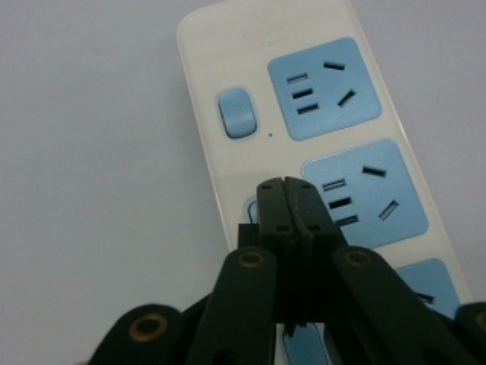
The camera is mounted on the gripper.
Need the blue switch at [236, 105]'s length.
Measured along its longest side, the blue switch at [236, 105] is about 18 mm.
Set the gripper width for the blue switch at [236, 105]: how wide is it?
Width-wise, the blue switch at [236, 105] comes in at 11 mm.
Could you work out the distance between the blue switch at [236, 105] and the power strip at [298, 119]?
The distance from the blue switch at [236, 105] to the power strip at [298, 119] is 23 mm.
